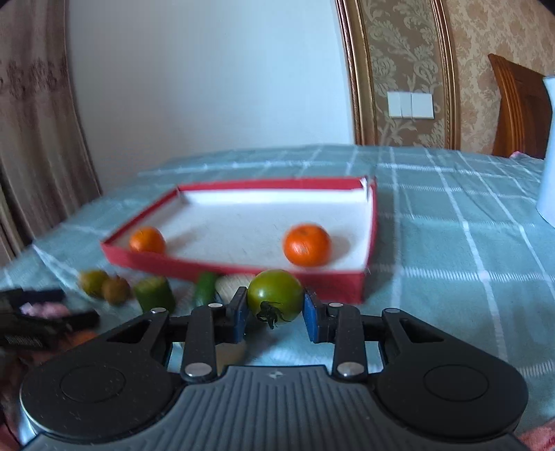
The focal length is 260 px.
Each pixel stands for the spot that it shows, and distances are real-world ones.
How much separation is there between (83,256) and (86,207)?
32.7 cm

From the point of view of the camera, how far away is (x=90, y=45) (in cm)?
77.1

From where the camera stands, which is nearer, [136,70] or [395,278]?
[395,278]

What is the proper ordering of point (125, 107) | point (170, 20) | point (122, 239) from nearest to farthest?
point (122, 239) → point (170, 20) → point (125, 107)

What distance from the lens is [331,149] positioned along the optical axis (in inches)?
24.20

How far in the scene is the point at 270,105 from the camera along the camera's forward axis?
34.77 inches

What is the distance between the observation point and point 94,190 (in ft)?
3.610

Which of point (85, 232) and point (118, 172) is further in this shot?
point (118, 172)

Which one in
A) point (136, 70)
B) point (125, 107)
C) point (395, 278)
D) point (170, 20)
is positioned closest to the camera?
point (395, 278)

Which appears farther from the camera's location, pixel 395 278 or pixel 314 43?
pixel 314 43

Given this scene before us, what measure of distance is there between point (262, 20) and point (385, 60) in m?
0.464

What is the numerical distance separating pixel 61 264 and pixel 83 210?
308 millimetres

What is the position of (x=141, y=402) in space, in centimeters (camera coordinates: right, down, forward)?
(-2.8, 3.6, 4.0)

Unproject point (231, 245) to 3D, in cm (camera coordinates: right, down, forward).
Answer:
(-5.0, 1.7, 29.6)

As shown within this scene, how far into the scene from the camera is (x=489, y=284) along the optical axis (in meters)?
0.171

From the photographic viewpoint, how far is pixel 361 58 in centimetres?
67.5

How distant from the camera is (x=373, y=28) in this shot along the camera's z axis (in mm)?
616

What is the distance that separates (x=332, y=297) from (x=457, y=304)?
107 mm

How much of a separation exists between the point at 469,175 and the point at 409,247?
300 millimetres

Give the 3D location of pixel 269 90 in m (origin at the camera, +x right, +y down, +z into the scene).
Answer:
(-0.023, -0.517, 0.854)

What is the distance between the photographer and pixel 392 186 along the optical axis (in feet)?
1.237

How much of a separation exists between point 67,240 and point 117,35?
1021mm

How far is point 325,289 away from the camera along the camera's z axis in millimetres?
190
